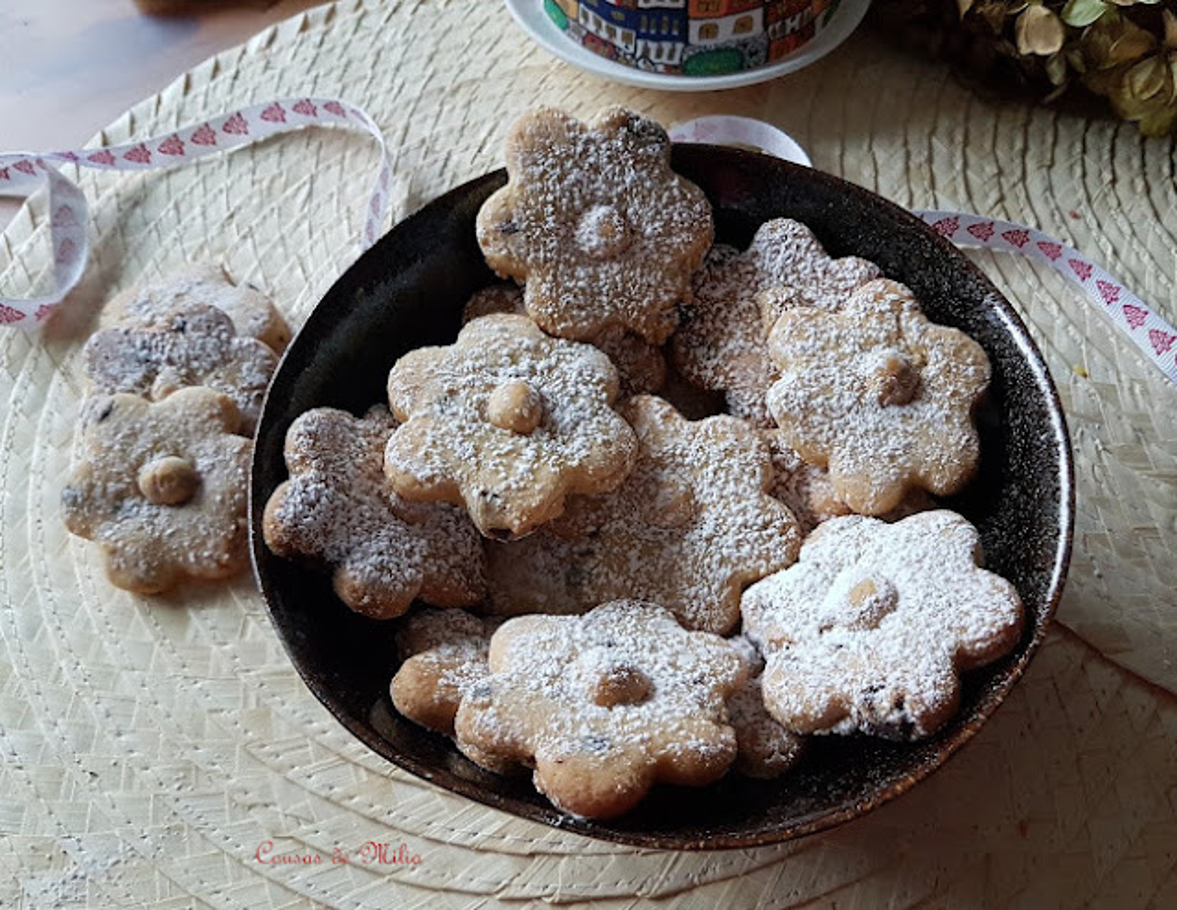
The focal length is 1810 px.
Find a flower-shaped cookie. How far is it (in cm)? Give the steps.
Pixel: (661, 528)
Opposite edges: (491, 598), (767, 484)
Size in the image = √((767 − 491)² + (598 − 484)²) = 299 px
Actual size ≈ 6.7 cm
Depth = focal length × actual size ÷ size in the image = 1810 × 6.7 ÷ 299 = 40.6 cm
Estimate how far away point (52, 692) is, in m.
0.436
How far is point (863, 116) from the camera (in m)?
0.529
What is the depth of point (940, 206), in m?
0.505
